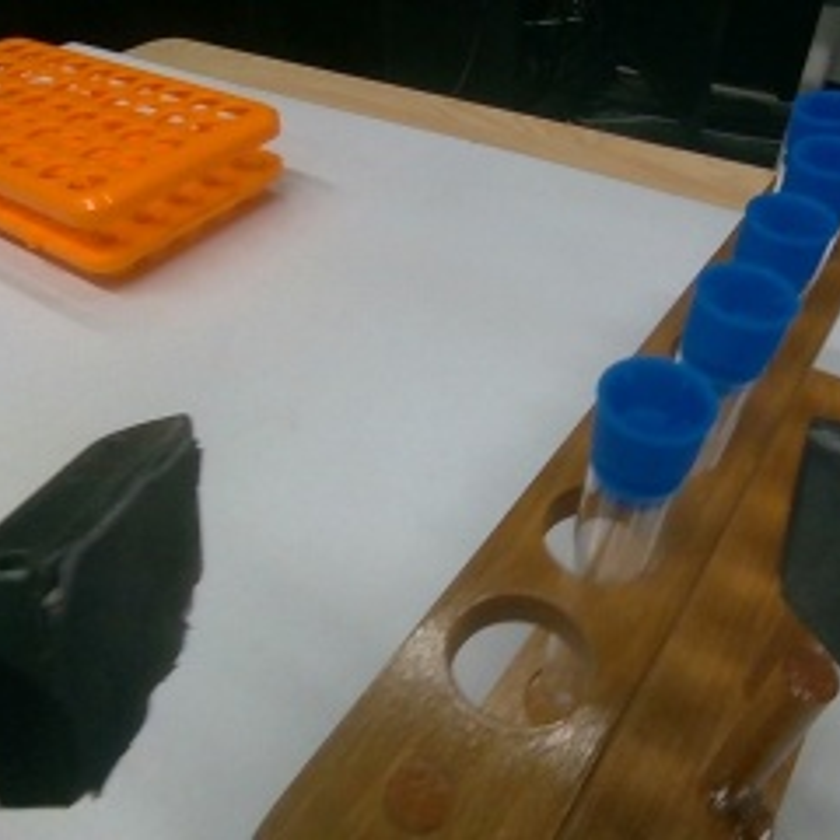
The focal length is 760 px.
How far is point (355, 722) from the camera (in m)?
0.115
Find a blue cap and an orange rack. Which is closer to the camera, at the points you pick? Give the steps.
Blue cap: pixel (656, 397), depth ≈ 11.0 cm
Orange rack: pixel (78, 148), depth ≈ 36.2 cm
Depths: 11.0 < 36.2
Answer: blue cap
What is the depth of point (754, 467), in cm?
14.9
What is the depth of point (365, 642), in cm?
22.0
